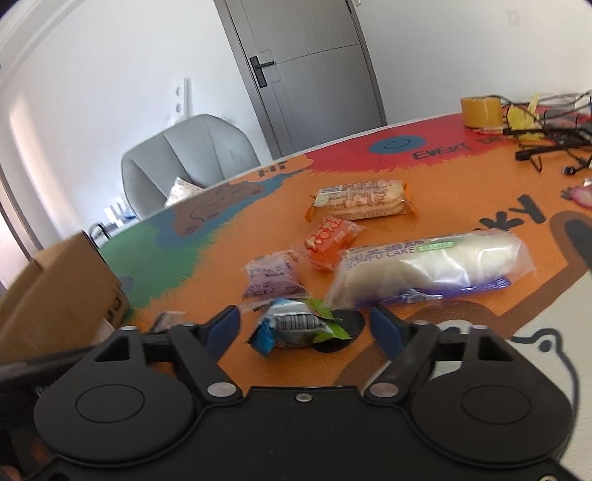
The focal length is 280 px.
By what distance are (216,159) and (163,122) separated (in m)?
1.130

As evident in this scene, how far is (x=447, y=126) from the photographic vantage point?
42.0cm

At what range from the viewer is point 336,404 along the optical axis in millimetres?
53

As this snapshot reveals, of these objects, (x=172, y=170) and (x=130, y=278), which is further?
(x=172, y=170)

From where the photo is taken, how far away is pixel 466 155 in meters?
0.307

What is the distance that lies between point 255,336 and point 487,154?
1.158ft

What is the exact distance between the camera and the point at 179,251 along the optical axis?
0.332m

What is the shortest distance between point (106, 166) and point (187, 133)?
1.424 m

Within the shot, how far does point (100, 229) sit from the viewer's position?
1929mm

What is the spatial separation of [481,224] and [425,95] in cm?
129.1

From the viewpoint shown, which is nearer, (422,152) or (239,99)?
(422,152)

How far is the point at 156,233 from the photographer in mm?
421

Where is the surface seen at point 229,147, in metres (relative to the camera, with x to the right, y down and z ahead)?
(-0.257, -0.336, 0.893)

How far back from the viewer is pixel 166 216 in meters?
0.475

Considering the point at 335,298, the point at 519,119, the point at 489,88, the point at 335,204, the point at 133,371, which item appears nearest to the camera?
the point at 133,371

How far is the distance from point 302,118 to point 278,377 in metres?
1.879

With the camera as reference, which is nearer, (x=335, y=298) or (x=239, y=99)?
(x=335, y=298)

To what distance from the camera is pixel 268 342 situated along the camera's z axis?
0.144 m

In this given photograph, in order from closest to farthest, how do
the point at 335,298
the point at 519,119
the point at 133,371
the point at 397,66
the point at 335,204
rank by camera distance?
the point at 133,371 → the point at 335,298 → the point at 335,204 → the point at 519,119 → the point at 397,66

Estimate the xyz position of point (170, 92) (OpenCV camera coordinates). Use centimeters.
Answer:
(-91.7, -104.0, 152.5)

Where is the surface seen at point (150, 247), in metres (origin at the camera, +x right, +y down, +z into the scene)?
(-0.236, 0.006, 0.379)

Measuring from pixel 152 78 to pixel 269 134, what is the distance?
3.153 ft

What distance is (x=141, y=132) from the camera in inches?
64.32
